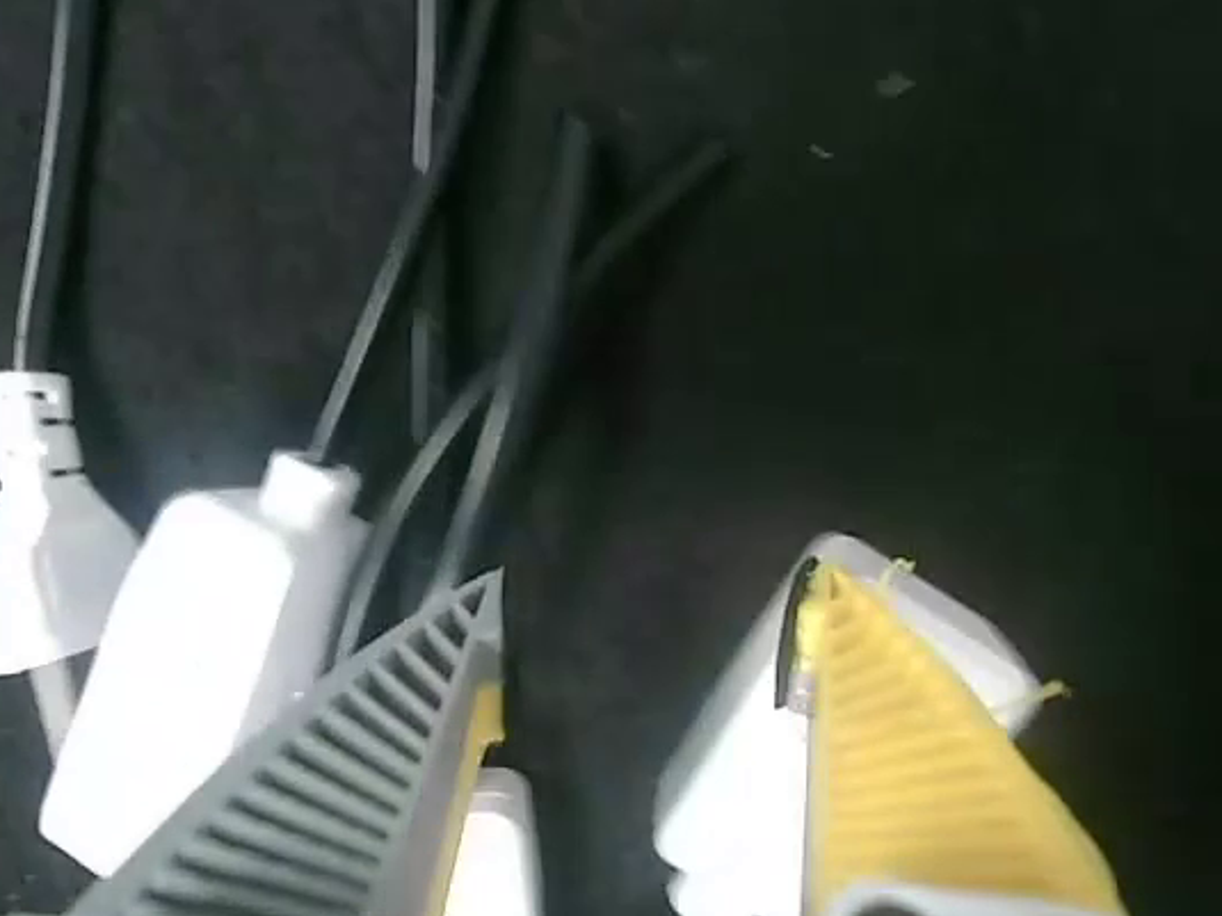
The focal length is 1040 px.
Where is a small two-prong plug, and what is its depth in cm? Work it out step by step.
Position in the image: (28, 547)
Opposite edges: (54, 662), (66, 379)
Size in pixels = √((66 - 54)² + (662 - 379)²) = 283 px
Physical size ≈ 3.8 cm
Depth = focal length · physical size / size in pixels = 1040 · 3.8 / 283 = 14.0 cm
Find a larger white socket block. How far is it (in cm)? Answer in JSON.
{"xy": [193, 652], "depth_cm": 12.3}
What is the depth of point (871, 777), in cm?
9.2
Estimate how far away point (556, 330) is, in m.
0.135
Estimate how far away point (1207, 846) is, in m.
0.148
